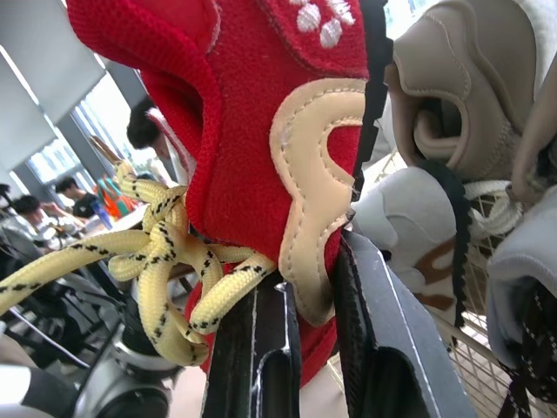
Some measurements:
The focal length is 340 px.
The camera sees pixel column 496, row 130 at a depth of 18.5 centimetres.
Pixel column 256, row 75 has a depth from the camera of 6.4 centimetres.
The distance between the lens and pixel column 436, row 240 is 19.3 centimetres.
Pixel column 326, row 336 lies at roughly 9.1 centimetres from the camera.
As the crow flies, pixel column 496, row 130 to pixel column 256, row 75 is 17.4 centimetres.
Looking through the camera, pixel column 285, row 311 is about 6.4 centimetres away.
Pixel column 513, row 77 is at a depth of 17.4 centimetres.
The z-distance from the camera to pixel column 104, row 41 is 6.3 centimetres.
